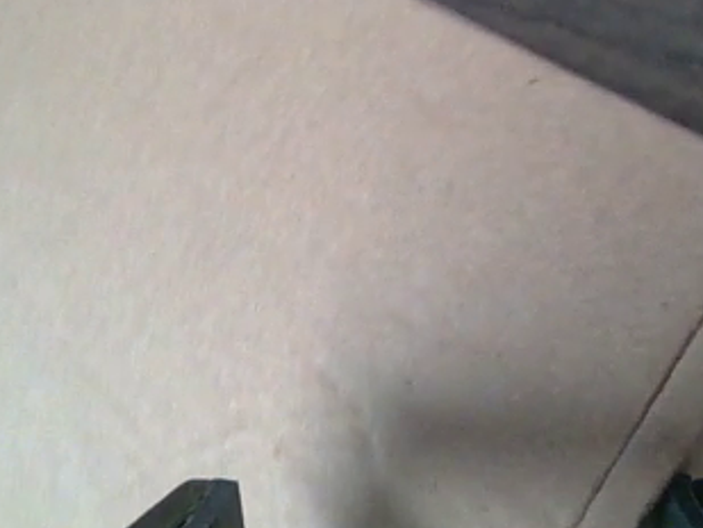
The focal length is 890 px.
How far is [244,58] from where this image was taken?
12.7 centimetres

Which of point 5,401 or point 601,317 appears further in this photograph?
point 5,401

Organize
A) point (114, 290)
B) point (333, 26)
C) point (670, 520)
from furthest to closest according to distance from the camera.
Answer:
point (114, 290) → point (333, 26) → point (670, 520)

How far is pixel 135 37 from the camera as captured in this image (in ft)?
0.47

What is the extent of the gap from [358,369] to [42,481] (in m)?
0.07

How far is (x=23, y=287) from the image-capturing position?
16.0cm

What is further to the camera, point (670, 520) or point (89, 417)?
point (89, 417)

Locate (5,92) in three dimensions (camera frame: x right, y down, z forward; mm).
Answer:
(-63, -32, 167)

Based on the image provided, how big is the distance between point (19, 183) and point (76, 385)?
0.04 m

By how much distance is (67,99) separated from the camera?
0.506 feet

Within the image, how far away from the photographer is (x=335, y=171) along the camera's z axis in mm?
115

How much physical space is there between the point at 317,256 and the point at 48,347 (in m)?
0.06

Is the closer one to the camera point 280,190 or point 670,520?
point 670,520

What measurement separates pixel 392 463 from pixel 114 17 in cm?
8.8

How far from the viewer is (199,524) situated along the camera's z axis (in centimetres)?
8.7

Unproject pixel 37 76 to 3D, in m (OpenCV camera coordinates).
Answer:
(-0.055, -0.034, 0.161)

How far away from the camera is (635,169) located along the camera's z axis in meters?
0.09

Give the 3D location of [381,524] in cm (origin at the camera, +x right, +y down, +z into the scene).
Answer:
(0.4, 3.1, 10.7)

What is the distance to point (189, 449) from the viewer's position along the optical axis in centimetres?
12.9

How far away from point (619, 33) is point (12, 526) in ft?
0.44

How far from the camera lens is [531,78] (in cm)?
9.7

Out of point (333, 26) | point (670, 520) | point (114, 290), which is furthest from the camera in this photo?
point (114, 290)
